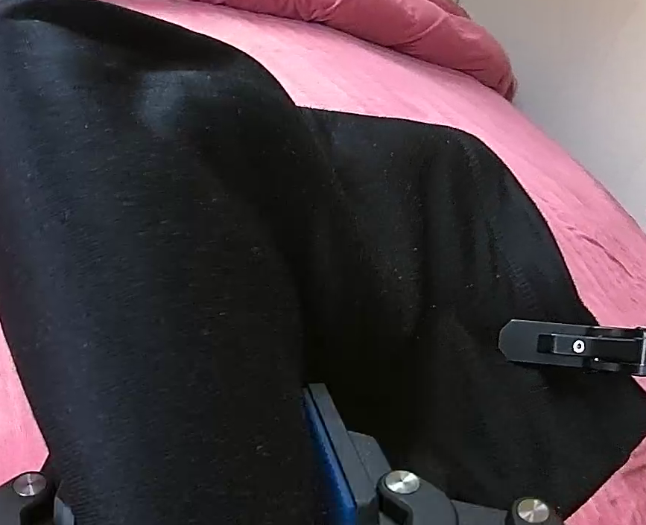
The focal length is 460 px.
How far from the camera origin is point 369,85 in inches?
30.50

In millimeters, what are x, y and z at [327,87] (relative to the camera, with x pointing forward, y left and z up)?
(677, -16, 269)

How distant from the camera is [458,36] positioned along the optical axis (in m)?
1.21

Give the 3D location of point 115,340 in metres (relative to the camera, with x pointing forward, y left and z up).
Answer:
(0.073, 0.036, -0.014)

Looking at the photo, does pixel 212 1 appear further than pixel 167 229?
Yes

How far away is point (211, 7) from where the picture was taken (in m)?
0.81

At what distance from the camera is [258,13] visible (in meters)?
0.90

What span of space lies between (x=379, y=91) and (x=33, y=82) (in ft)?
2.46

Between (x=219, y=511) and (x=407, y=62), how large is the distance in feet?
3.82

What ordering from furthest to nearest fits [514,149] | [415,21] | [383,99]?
[415,21], [514,149], [383,99]

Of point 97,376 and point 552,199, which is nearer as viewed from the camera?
point 97,376

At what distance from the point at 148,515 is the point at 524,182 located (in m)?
0.83

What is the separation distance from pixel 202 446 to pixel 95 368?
2.3 cm

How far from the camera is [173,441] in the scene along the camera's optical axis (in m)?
0.07

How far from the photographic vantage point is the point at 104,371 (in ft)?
0.23

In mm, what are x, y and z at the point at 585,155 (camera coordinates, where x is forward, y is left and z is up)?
(1775, -1204, 465)

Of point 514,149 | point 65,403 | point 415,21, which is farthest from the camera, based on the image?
point 415,21

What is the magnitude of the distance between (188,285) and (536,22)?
7.748 feet

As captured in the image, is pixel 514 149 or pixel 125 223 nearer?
pixel 125 223

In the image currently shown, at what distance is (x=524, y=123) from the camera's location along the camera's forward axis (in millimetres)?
1221

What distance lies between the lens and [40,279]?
0.243 ft

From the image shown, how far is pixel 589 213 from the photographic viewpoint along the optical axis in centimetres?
87.1

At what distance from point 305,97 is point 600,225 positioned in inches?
27.51
